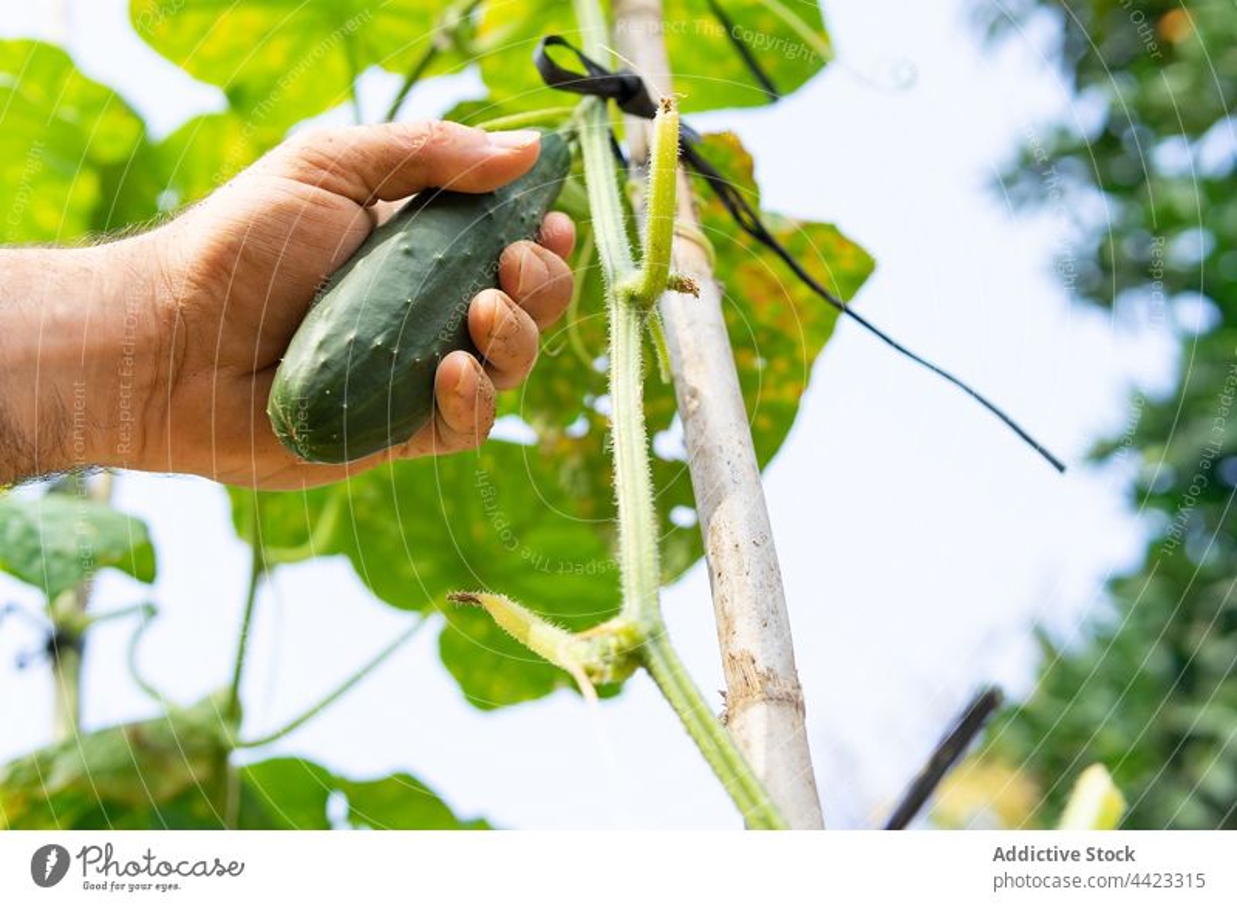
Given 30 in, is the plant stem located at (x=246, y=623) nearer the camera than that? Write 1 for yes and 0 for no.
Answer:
1
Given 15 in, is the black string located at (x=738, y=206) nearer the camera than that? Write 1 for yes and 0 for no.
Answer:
0
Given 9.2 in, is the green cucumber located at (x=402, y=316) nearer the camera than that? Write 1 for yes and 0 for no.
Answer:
0
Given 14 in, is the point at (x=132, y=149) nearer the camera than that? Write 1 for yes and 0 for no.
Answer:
0
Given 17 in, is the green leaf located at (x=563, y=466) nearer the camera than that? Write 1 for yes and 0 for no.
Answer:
0
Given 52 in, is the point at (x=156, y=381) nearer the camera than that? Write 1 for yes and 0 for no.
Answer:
1
